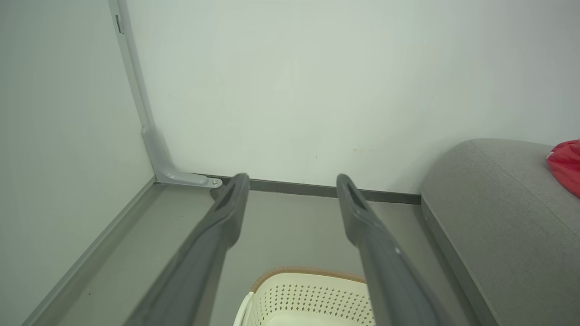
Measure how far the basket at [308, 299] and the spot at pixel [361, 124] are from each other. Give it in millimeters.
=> ~502 millimeters
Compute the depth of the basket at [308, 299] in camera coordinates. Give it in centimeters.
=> It's roughly 49.4 centimeters from the lens.
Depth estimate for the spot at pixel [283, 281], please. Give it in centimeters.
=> The depth is 45.5 centimeters.
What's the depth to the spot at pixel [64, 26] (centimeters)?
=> 37.4 centimeters or so.
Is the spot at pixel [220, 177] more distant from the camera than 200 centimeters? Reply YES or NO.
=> NO
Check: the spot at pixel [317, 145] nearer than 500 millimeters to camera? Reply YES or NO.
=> NO
